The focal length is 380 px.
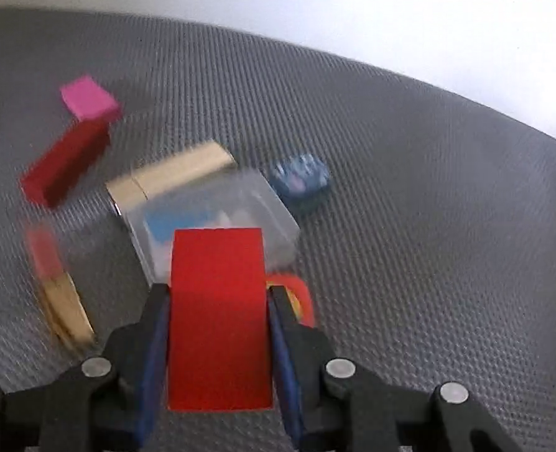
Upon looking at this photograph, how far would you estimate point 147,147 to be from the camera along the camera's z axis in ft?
0.829

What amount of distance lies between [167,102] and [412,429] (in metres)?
0.281

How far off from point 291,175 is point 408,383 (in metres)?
0.144

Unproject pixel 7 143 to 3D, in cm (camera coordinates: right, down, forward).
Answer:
(-20.8, -6.1, 23.7)

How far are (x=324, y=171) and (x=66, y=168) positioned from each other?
0.167m

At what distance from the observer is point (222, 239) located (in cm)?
12.5

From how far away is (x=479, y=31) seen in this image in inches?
12.67

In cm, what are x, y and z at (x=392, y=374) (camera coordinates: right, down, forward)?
(6.2, 7.8, 18.6)

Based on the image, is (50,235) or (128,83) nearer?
(50,235)

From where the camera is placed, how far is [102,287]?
18.7cm

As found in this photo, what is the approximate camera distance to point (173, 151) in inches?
9.93

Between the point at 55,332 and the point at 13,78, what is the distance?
0.276 metres

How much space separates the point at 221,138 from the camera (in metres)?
0.266

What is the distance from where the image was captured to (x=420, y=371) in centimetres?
18.9

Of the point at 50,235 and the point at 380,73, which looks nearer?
the point at 50,235

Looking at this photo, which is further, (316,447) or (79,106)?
(79,106)

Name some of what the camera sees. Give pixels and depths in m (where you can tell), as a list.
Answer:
- grey worktop (441,211): 0.255 m
- clear plastic box (255,206)
- red block (217,311): 0.112 m

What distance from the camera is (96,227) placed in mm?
208
